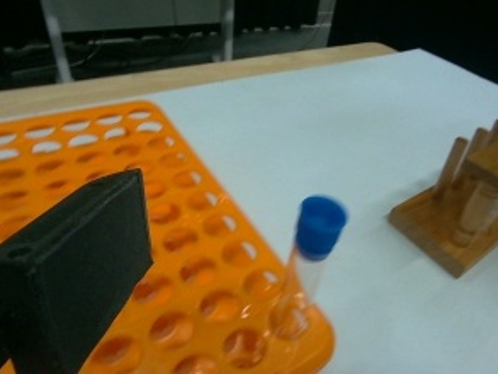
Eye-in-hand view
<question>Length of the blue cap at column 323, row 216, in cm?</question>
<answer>Approx. 2.2 centimetres</answer>
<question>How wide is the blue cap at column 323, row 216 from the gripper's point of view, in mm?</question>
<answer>Approx. 14 millimetres</answer>
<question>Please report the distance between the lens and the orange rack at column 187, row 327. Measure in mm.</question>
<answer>Approx. 160 millimetres</answer>
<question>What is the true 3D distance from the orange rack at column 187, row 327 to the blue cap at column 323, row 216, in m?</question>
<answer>Approx. 0.086 metres</answer>
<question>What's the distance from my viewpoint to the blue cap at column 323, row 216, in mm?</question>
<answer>Approx. 123 millimetres</answer>
